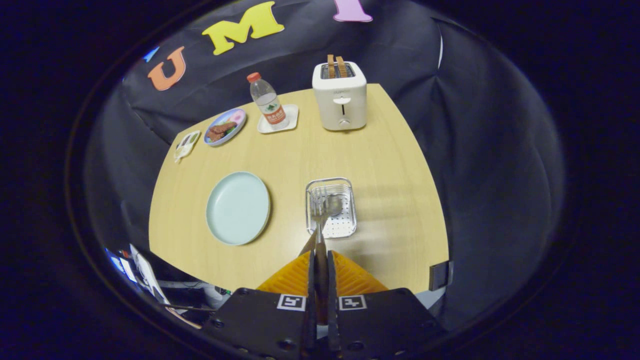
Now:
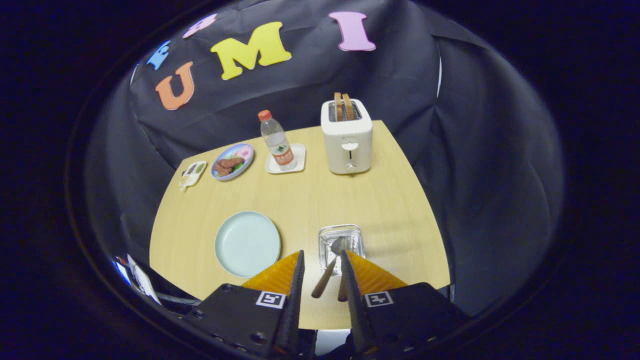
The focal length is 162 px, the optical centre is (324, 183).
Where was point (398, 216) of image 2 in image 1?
[395, 176]
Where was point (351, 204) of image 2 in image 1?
[344, 161]
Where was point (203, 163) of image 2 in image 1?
[196, 133]
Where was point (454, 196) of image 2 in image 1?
[454, 167]
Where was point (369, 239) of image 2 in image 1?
[363, 201]
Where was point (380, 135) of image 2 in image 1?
[378, 98]
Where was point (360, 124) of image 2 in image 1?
[353, 80]
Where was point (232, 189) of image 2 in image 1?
[224, 153]
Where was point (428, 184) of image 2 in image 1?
[427, 152]
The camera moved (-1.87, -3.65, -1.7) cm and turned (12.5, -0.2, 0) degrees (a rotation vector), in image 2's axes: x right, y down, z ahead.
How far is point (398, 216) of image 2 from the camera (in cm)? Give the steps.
In image 1: (395, 176)
Lens distortion: too large to triangulate
Depth by eye ≈ 36.1 cm
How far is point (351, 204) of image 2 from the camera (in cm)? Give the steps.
In image 1: (344, 161)
Lens distortion: small
With the camera's turn undone = (344, 161) rotated by (-12.5, 0.2, 0) degrees = (344, 197)
Disparity in x = 344 - 351 = -7 px, too small to triangulate
Depth by eye ≈ 40.8 cm
